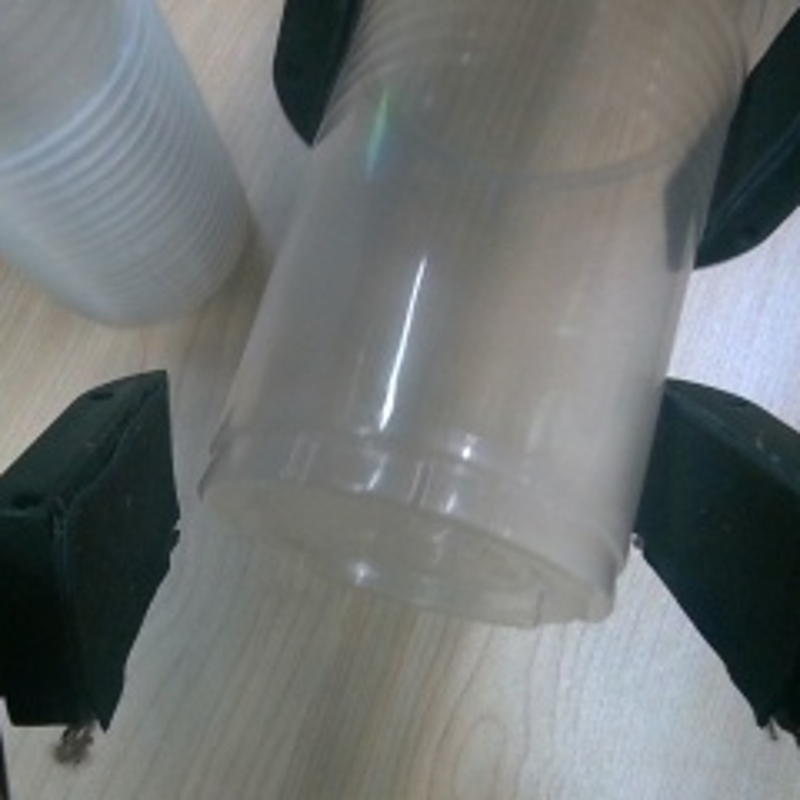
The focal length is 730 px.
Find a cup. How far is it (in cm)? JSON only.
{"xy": [431, 445], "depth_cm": 7.9}
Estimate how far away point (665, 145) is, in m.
0.091
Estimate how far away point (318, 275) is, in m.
0.089
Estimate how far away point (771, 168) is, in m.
0.096
